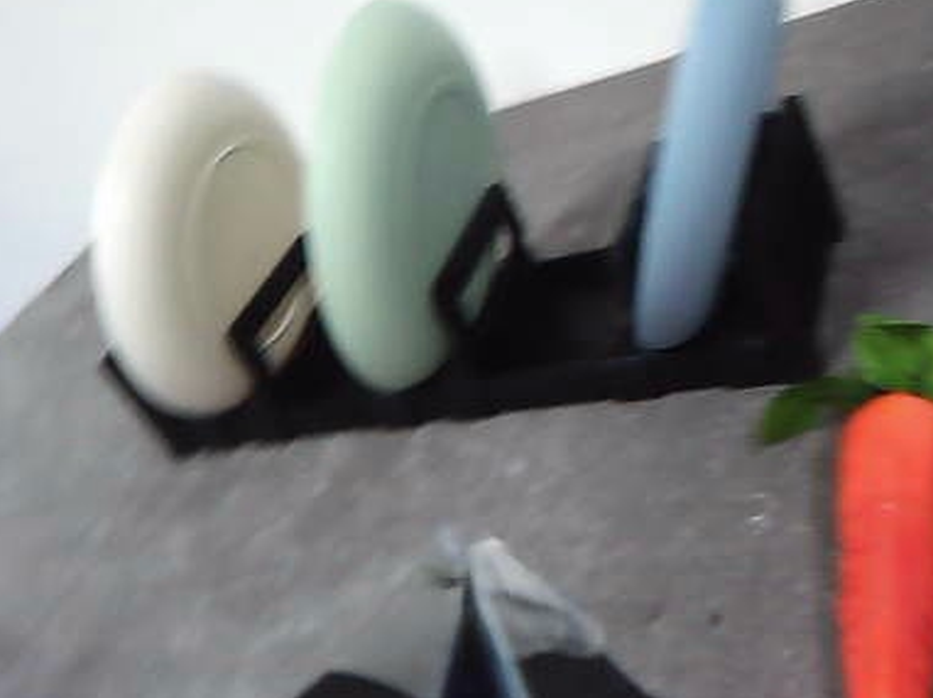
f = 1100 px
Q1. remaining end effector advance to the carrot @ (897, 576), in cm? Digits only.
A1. 18.3

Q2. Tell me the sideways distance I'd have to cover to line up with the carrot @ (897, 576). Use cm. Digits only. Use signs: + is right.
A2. 13.5

